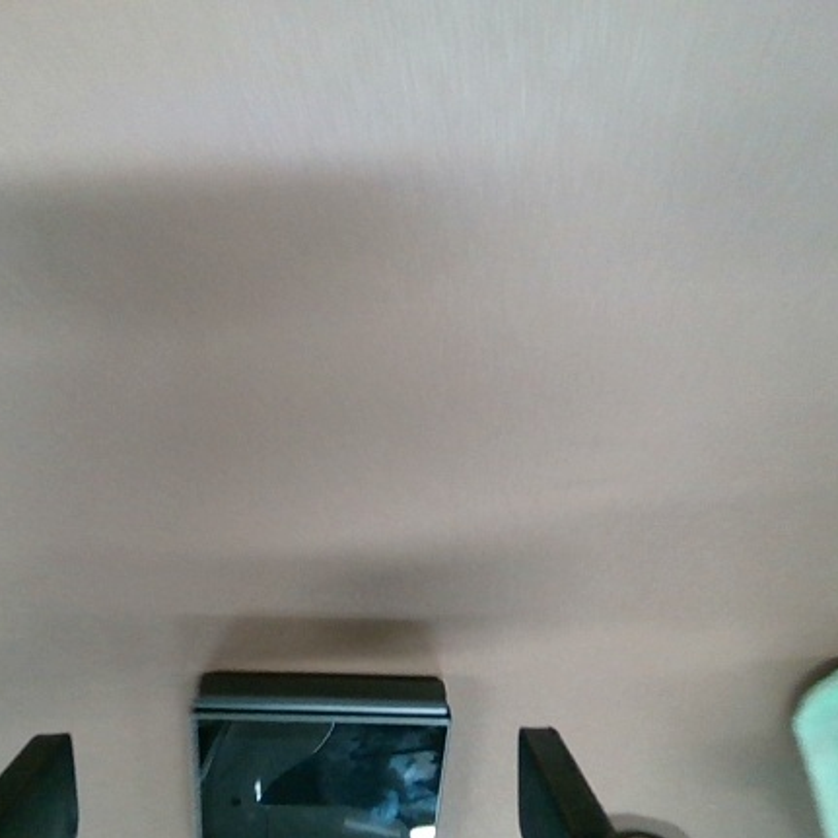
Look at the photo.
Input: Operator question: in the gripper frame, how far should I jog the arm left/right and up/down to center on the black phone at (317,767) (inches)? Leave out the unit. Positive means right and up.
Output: 0.1, -1.2
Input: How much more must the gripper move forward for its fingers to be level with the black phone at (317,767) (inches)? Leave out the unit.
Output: 1.8
